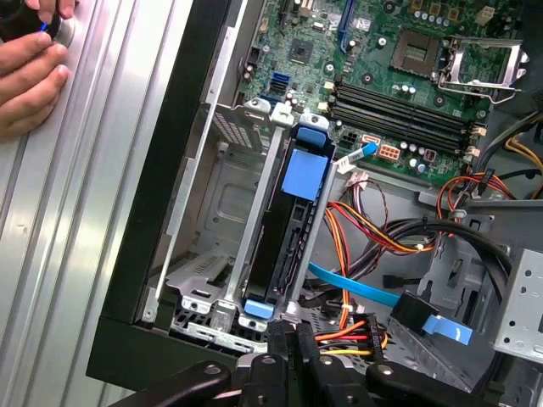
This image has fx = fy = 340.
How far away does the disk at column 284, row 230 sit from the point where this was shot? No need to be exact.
20 centimetres
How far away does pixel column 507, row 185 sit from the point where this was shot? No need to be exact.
34 centimetres
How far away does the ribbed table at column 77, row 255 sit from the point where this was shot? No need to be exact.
36 centimetres
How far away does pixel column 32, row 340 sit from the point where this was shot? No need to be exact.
36 centimetres
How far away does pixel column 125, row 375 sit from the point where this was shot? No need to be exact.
18 centimetres
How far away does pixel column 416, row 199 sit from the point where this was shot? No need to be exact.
35 centimetres
